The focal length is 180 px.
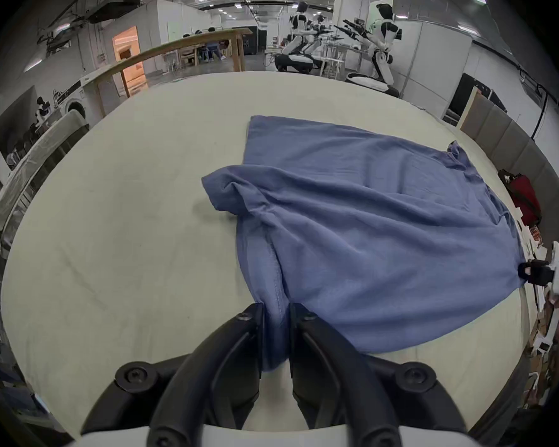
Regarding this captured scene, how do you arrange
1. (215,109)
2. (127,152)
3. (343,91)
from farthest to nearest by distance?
(343,91), (215,109), (127,152)

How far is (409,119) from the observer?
0.431 m

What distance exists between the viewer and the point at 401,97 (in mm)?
2147

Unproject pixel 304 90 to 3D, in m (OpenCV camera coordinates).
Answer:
(0.078, -0.395, 0.438)

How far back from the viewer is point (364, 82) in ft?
5.228

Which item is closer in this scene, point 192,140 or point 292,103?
point 192,140

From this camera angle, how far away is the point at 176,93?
0.451 metres

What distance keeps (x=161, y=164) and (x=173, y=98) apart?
1.308 feet

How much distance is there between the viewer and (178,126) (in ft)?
0.914

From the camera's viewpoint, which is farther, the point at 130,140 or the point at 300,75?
the point at 300,75

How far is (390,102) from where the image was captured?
535 millimetres

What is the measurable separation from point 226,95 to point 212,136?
0.816ft

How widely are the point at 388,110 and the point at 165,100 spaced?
28.07 inches

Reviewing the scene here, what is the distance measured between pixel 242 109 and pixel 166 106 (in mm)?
259

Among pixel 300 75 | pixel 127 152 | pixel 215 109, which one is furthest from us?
pixel 300 75

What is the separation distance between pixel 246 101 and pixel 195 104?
0.134 m

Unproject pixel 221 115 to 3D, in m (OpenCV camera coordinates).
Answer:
(-0.113, -0.214, 0.302)

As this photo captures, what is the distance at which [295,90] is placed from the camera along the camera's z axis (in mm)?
434

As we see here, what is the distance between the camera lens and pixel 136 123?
0.316 m

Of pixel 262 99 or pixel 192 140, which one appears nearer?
pixel 192 140

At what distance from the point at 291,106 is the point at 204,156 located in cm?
24.0

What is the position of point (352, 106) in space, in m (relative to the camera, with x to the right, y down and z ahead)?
(0.197, -0.315, 0.392)

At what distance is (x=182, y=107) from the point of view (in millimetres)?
345
